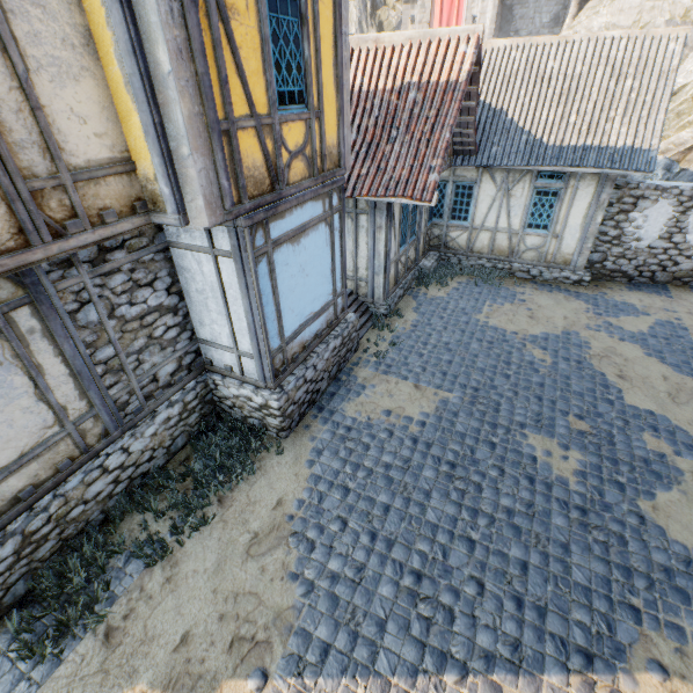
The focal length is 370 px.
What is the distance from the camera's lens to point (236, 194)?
16.0 feet

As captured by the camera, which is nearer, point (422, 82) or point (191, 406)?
point (191, 406)

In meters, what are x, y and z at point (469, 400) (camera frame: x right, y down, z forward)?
(2.58, 1.13, 7.73)

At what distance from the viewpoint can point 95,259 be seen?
4.90 m

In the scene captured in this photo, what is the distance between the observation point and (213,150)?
4.35m

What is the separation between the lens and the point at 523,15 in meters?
35.7

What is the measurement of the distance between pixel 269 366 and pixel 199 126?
3548mm

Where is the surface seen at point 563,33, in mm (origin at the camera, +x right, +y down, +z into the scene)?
(19970, -28781, 34611)

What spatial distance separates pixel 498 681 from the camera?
13.2 ft

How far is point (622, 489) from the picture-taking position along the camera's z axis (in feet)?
19.5

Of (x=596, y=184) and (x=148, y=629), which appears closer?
(x=148, y=629)

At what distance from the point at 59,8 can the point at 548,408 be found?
29.5ft

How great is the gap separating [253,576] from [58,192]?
5123mm

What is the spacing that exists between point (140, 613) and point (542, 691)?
480cm

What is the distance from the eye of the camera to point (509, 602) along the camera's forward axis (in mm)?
4653

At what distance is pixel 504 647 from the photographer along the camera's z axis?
4.27 m

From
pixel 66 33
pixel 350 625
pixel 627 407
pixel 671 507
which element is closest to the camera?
pixel 66 33

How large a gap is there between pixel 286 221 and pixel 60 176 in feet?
9.37

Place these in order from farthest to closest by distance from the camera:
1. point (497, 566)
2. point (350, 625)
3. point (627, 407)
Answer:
1. point (627, 407)
2. point (497, 566)
3. point (350, 625)

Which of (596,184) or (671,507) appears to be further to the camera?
(596,184)

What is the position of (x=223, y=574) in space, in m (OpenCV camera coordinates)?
(-1.69, 3.12, 5.01)

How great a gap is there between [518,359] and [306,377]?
518 centimetres

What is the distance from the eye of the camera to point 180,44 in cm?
374
